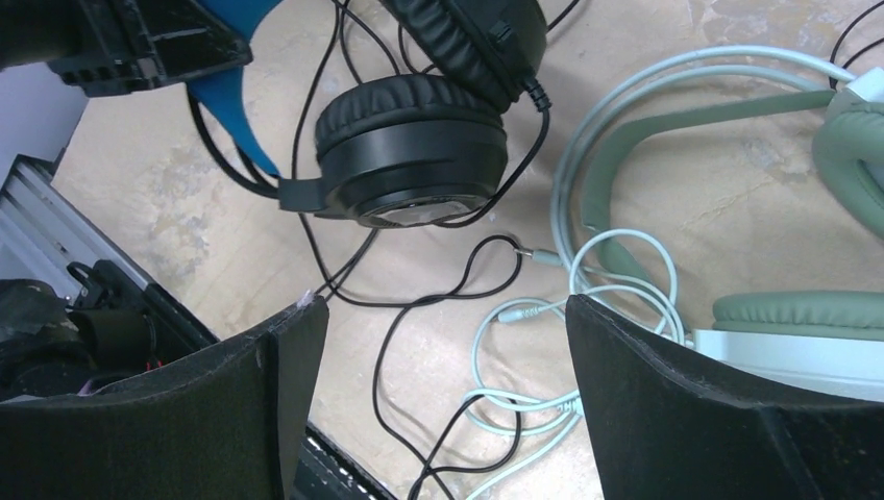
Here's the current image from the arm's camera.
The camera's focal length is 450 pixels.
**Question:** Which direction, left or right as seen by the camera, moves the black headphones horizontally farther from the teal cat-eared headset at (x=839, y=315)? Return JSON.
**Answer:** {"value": "left"}

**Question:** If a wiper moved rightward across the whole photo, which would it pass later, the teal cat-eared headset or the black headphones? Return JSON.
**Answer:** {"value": "the teal cat-eared headset"}

